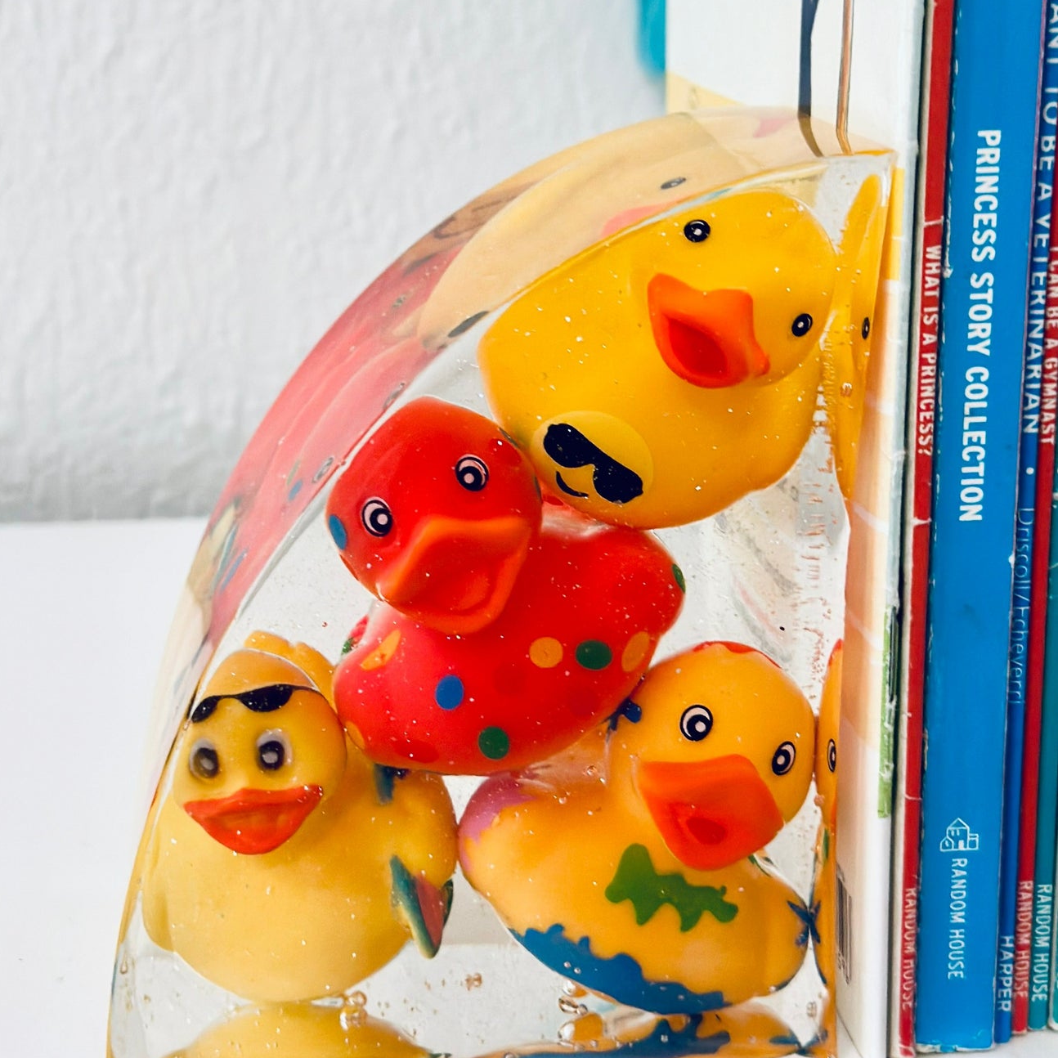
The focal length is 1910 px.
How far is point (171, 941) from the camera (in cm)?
27.6
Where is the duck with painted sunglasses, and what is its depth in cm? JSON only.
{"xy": [290, 838], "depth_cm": 26.9}
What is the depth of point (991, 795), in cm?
27.4
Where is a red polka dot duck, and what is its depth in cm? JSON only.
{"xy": [484, 601], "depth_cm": 25.6}
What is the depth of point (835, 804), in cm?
28.6
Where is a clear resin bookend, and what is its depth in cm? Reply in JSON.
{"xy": [532, 642], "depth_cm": 26.2}
